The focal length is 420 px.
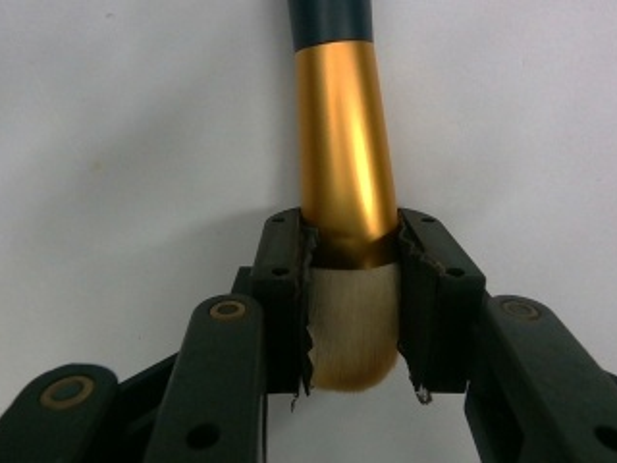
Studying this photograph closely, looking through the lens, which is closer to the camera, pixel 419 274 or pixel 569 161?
pixel 419 274

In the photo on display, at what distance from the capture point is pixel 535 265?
0.348 ft

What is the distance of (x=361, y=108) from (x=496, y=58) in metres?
0.044

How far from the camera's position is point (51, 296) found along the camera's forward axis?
0.107 meters

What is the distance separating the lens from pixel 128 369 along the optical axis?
11.3cm

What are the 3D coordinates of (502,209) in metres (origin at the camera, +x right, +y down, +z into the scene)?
(0.048, -0.005, 0.103)

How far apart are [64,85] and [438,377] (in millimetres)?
101

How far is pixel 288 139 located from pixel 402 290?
0.143ft

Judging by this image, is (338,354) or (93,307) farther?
(93,307)

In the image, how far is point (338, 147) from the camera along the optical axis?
7.2 centimetres

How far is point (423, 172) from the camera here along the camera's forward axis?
0.328 feet

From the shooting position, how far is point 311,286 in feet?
0.267

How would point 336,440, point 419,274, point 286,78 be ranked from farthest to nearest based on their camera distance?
point 336,440 → point 286,78 → point 419,274

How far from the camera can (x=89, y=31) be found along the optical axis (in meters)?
0.092

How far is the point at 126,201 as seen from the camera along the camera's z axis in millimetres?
102

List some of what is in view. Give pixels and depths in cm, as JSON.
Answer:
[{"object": "makeup brush", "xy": [346, 145], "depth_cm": 7.2}]

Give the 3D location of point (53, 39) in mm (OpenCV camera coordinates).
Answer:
(-57, -43, 92)

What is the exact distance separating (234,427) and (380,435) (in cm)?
8.5
